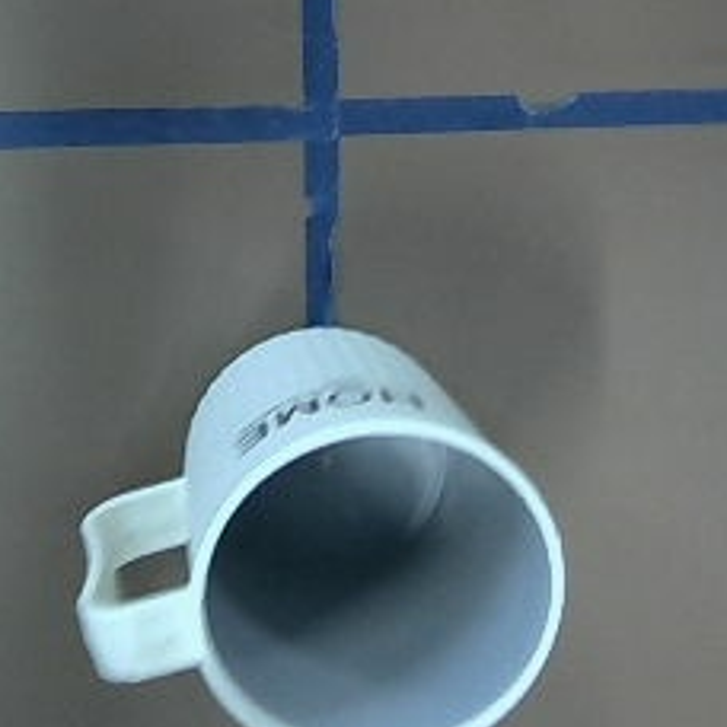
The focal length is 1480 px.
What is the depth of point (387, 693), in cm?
35.8
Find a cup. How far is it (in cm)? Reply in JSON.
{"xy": [345, 658], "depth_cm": 37.3}
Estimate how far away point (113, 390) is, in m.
0.412
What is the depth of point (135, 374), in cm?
41.2
